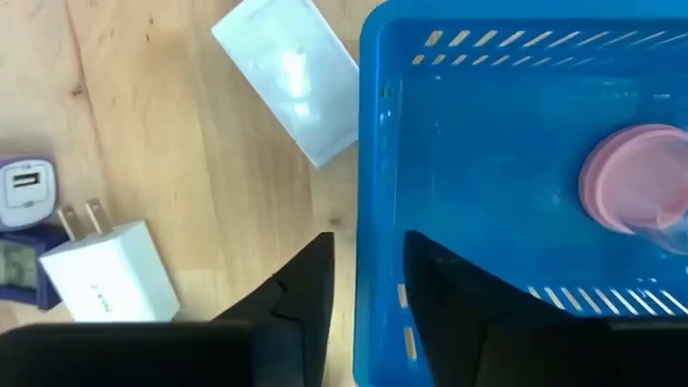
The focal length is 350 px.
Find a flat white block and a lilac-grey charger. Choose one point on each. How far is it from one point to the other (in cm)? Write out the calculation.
Flat white block: at (287, 79), depth ≈ 12.3 cm
Lilac-grey charger: at (23, 185), depth ≈ 13.9 cm
Difference in the image plane ≈ 11.5 cm
Depth difference = 13.9 - 12.3 = 1.6 cm
Distance = √(difference in the image plane² + depth difference²) = √(11.5² + 1.6²) = 11.6 cm
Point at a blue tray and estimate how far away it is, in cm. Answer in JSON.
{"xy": [485, 161], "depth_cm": 14.1}
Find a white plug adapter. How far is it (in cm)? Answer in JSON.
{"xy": [113, 282], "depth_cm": 14.3}
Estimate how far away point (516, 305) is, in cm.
6.2
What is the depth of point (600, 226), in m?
0.146
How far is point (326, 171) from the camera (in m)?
0.148
